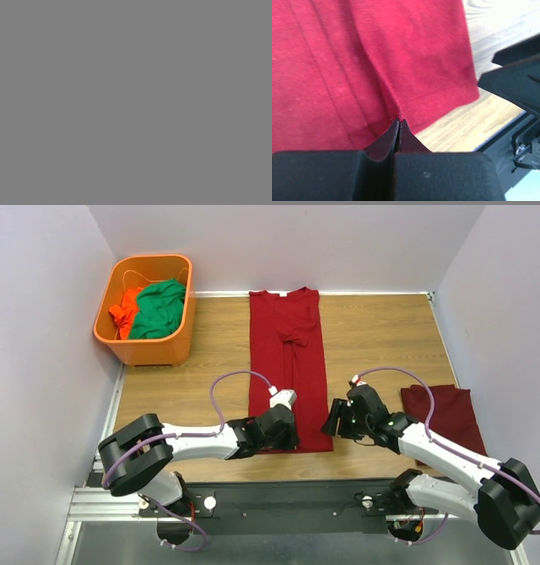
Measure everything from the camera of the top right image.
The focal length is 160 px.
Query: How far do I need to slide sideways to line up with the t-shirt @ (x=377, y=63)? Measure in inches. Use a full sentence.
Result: The lateral shift required before the jaws line up with the t-shirt @ (x=377, y=63) is 0.8 in left.
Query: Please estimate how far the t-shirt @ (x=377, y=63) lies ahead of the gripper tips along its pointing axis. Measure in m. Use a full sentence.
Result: Looking down the gripper's axis, the fingertips are behind the t-shirt @ (x=377, y=63) by 0.035 m.
